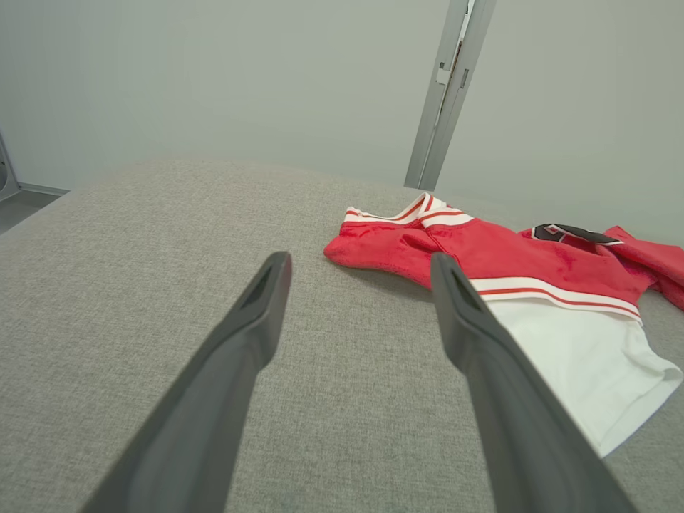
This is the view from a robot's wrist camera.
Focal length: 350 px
With the spot at pixel [670, 400] as zero, what's the depth of the spot at pixel [261, 202]? The depth gap between the spot at pixel [670, 400] and the farther spot at pixel [261, 202] is 134 millimetres.
What's the length of the vector from the spot at pixel [261, 202] to the spot at pixel [670, 400]? The distance separating the spot at pixel [261, 202] and the spot at pixel [670, 400] is roughly 375 millimetres.
So how far away from us is the spot at pixel [534, 338] in this picture? The range from the camera to the spot at pixel [534, 338] is 252 millimetres.
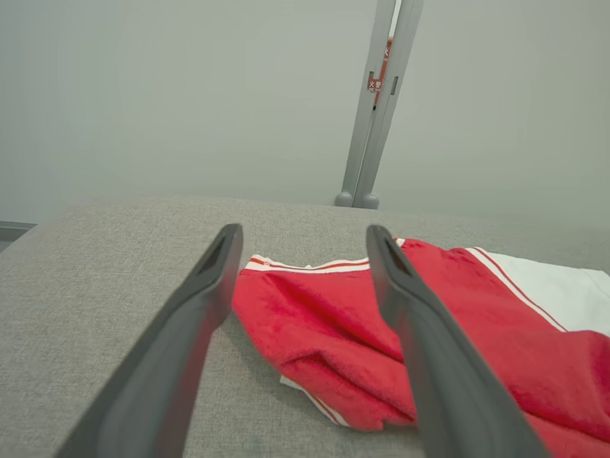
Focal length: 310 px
With the spot at pixel [96, 259] as zero, what's the depth of the spot at pixel [131, 188]? The depth gap between the spot at pixel [96, 259] and the farther spot at pixel [131, 188] is 423 millimetres.
What's the length of the vector from the spot at pixel [72, 173] to the spot at pixel [471, 83]? The distance separating the spot at pixel [72, 173] and the spot at pixel [471, 83] is roughly 881 millimetres.
So how far away from us is the spot at pixel [239, 242] in this picture? The range from the camera to the spot at pixel [239, 242] is 99 millimetres.
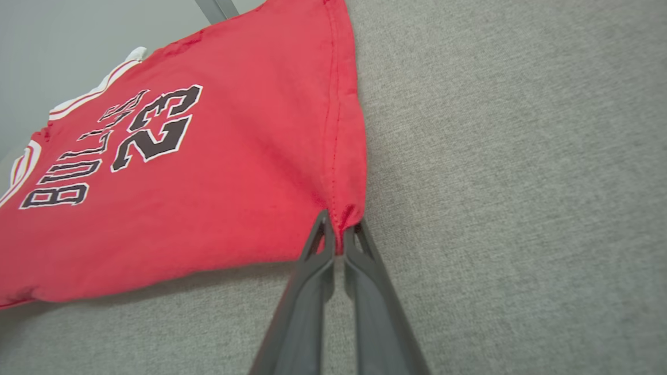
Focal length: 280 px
With the spot at pixel [472, 216] as zero, what's the depth of the spot at pixel [305, 120]? The depth gap between the spot at pixel [472, 216] and the farther spot at pixel [305, 120] is 46 millimetres.
What's the length of the vector from the spot at pixel [472, 216] to the spot at pixel [220, 262]? The distance separating the spot at pixel [472, 216] and the spot at pixel [220, 262] is roughly 121 millimetres.
So how far away from us is the spot at pixel [150, 120] in this picture? The range from the camera to the spot at pixel [150, 120] is 247 millimetres.
